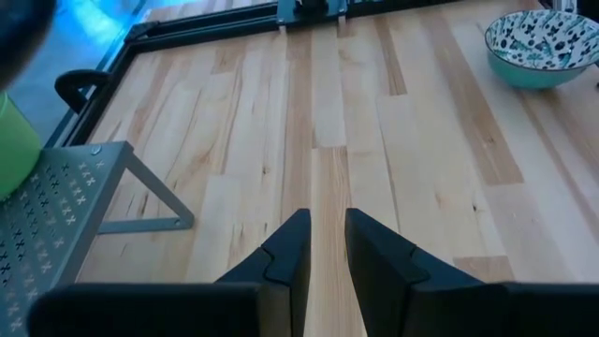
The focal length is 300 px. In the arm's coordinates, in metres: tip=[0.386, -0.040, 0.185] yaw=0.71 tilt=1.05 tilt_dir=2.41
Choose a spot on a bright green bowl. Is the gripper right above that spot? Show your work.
Bright green bowl: at (20, 139)
Where the gripper would land: (365, 335)
Gap right in the image ≈ -0.238 m
Gap up in the image ≈ 0.113 m
Image right, in the arm's axes = (cos(yaw), sin(yaw)) = (cos(0.71), sin(0.71)) = (0.758, 0.652)
Image up, in the arm's axes = (-sin(yaw), cos(yaw)) = (-0.652, 0.758)
Move = gap right * image right + gap up * image up = -0.238 * (0.758, 0.652) + 0.113 * (-0.652, 0.758) = (-0.254, -0.070) m
Target = tip + move = (0.386, -0.040) + (-0.254, -0.070) = (0.132, -0.110) m
Length of the move = sqrt((-0.254)^2 + (-0.070)^2) = 0.263 m
Lined up (within 0.02 m)? 0.263 >= 0.02, so no
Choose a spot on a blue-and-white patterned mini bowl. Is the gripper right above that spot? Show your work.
Blue-and-white patterned mini bowl: at (541, 41)
Where the gripper would land: (365, 335)
Gap right in the image ≈ 0.268 m
Gap up in the image ≈ 0.317 m
Image right, in the arm's axes = (cos(yaw), sin(yaw)) = (cos(0.71), sin(0.71)) = (0.758, 0.652)
Image up, in the arm's axes = (-sin(yaw), cos(yaw)) = (-0.652, 0.758)
Move = gap right * image right + gap up * image up = 0.268 * (0.758, 0.652) + 0.317 * (-0.652, 0.758) = (-0.004, 0.415) m
Target = tip + move = (0.386, -0.040) + (-0.004, 0.415) = (0.382, 0.375) m
Length of the move = sqrt((-0.004)^2 + 0.415^2) = 0.415 m
Lined up (within 0.02 m)? 0.415 >= 0.02, so no
